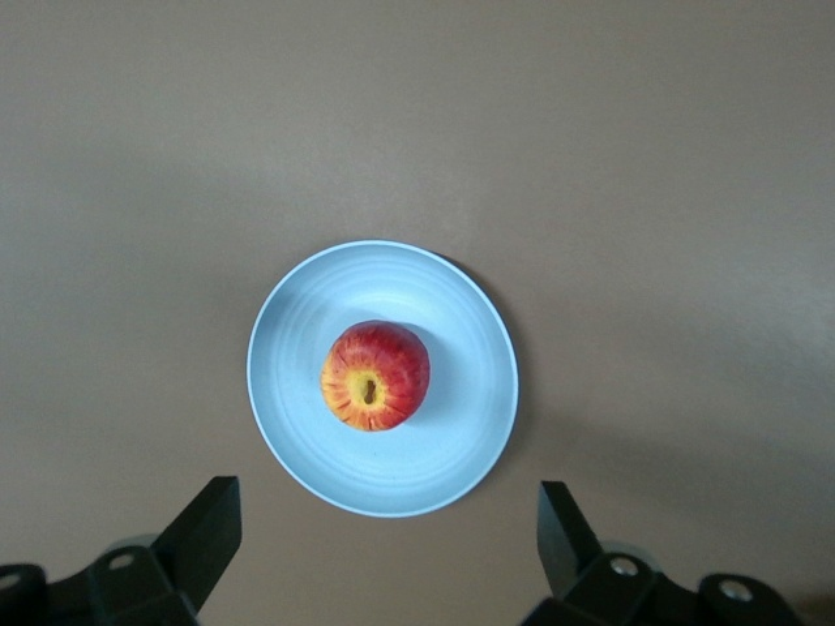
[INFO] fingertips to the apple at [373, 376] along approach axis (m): 0.151
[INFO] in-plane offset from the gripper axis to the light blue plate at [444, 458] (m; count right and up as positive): 0.026, -0.056
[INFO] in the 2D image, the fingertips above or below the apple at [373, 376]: below
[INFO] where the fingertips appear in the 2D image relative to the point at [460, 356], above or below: below
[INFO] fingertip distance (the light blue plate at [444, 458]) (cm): 20.7
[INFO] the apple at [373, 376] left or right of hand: left
